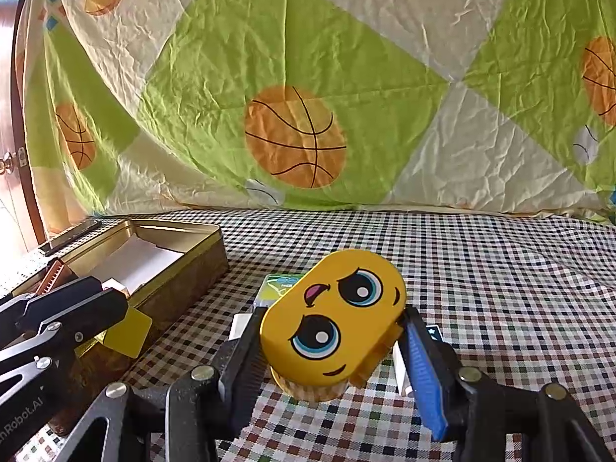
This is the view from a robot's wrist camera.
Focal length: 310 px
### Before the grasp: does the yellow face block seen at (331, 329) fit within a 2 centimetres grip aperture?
No.

